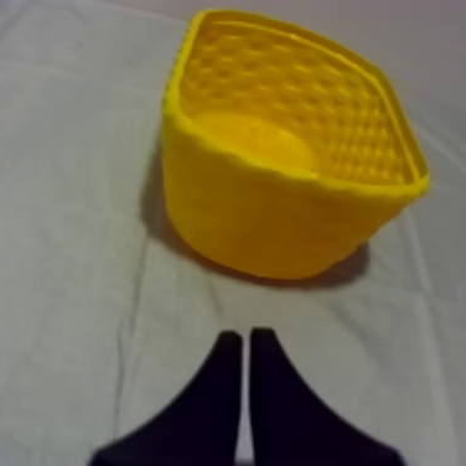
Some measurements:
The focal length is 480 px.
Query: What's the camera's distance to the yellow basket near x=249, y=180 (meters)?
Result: 0.246 m
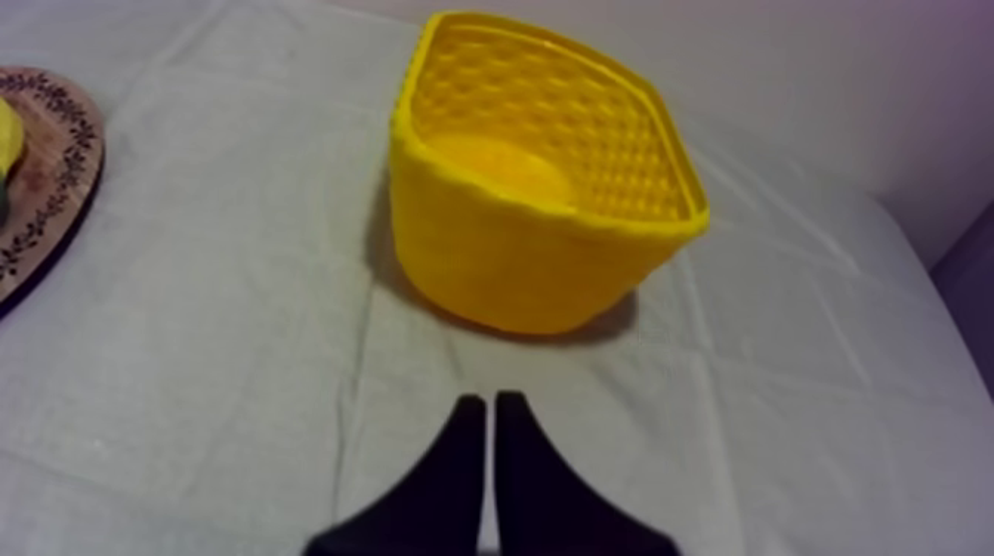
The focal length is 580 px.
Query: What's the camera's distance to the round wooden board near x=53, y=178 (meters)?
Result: 0.265 m
